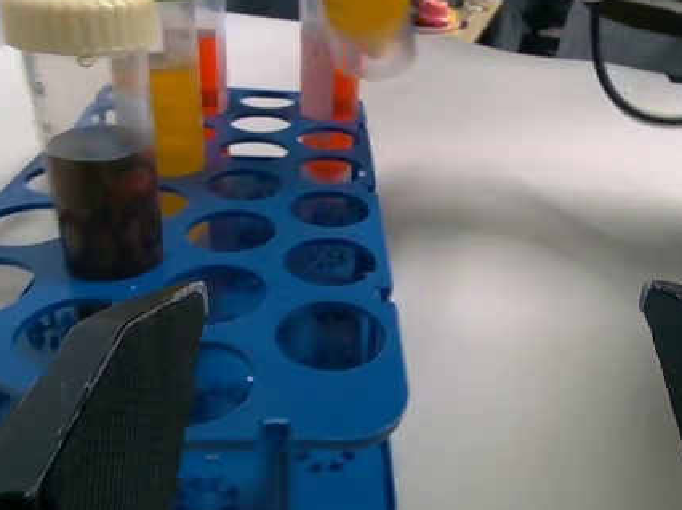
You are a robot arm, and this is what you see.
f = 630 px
Relative to point <96, 438>, how far back does point <567, 298> sit?
=> 200 mm
Next, the distance between point <525, 381> and point <567, 298>.
=> 62 mm
point <348, 432> vs point <525, 381>, which is further away
=> Point <525, 381>
From where this photo was taken, how far away is point <141, 478>?
=> 76 mm
Point <330, 384> closer than point <215, 277>? Return a boolean.
=> True
